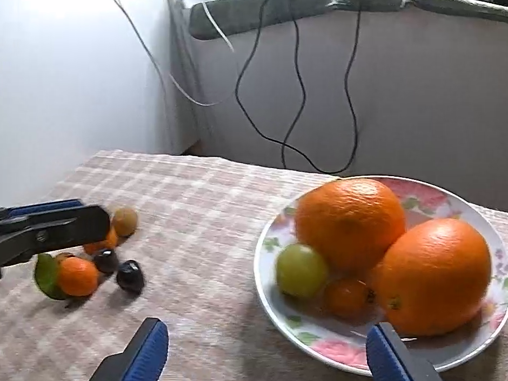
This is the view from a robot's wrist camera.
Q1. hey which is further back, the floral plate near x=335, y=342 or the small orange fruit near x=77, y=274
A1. the small orange fruit

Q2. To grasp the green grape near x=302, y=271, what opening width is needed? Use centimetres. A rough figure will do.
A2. around 3 cm

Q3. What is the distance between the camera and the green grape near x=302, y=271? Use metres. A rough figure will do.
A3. around 0.19 m

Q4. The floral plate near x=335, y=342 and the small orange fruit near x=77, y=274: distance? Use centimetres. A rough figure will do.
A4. around 21 cm

